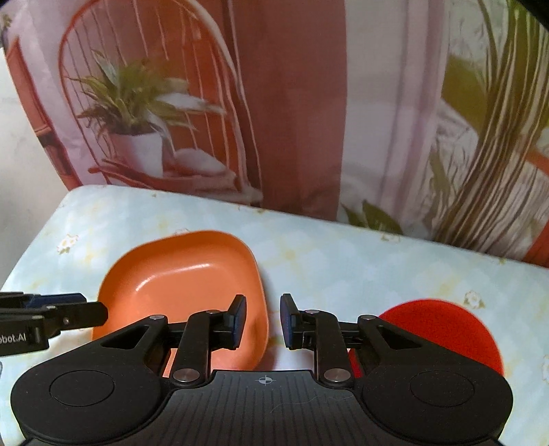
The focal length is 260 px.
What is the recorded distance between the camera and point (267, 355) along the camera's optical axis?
0.181m

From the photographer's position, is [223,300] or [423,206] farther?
[423,206]

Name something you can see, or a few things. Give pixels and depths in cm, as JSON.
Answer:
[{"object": "red round plastic bowl", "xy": [442, 329], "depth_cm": 13.5}]

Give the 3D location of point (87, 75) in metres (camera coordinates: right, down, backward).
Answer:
(-0.298, -0.278, -0.286)

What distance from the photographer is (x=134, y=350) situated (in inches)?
2.47

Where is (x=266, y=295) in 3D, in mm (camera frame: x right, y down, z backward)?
(2, 47, -217)

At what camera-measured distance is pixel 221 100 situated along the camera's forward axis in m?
0.268

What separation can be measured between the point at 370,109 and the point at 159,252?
24.7 cm

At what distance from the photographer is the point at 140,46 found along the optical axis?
23.1 centimetres

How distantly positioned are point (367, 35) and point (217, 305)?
0.269m

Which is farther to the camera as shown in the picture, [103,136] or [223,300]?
[103,136]

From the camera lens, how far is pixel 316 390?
52 mm

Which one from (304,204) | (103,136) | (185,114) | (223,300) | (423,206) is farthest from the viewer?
(103,136)

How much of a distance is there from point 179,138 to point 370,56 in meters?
0.275

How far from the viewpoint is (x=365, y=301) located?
20.1cm

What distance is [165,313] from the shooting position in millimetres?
205

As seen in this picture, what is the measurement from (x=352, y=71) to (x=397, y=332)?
0.225 m

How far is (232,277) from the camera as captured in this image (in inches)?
8.51
